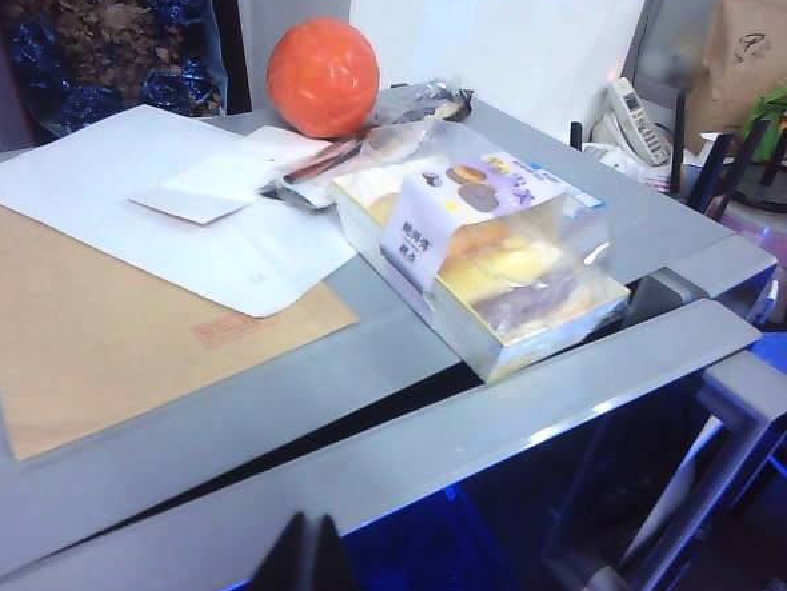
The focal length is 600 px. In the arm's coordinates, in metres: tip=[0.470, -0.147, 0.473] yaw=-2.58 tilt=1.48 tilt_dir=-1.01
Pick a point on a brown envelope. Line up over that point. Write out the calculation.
Brown envelope: pixel (80, 320)
Where the gripper would land: below the image
Gap right in the image ~ -0.117 m
Gap up in the image ~ 0.150 m
Image right, in the arm's axes = (cos(yaw), sin(yaw)) = (cos(-2.58), sin(-2.58)) = (-0.846, -0.533)
Image up, in the arm's axes = (-sin(yaw), cos(yaw)) = (0.533, -0.846)
Move = gap right * image right + gap up * image up = -0.117 * (-0.846, -0.533) + 0.150 * (0.533, -0.846) = (0.179, -0.065) m
Target = tip + move = (0.470, -0.147) + (0.179, -0.065) = (0.649, -0.212) m
Distance to move = sqrt(0.179**2 + (-0.065)**2) = 0.190 m
Lined up before the move (within 0.02 m)? 0.190 >= 0.02, so no
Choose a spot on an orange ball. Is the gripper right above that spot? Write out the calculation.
Orange ball: pixel (320, 78)
Where the gripper would land: below the image
Gap right in the image ~ -0.026 m
Gap up in the image ~ 0.338 m
Image right, in the arm's axes = (cos(yaw), sin(yaw)) = (cos(-2.58), sin(-2.58)) = (-0.846, -0.533)
Image up, in the arm's axes = (-sin(yaw), cos(yaw)) = (0.533, -0.846)
Move = gap right * image right + gap up * image up = -0.026 * (-0.846, -0.533) + 0.338 * (0.533, -0.846) = (0.202, -0.272) m
Target = tip + move = (0.470, -0.147) + (0.202, -0.272) = (0.672, -0.419) m
Distance to move = sqrt(0.202**2 + (-0.272)**2) = 0.339 m
Lined up (within 0.02 m)? 0.339 >= 0.02, so no
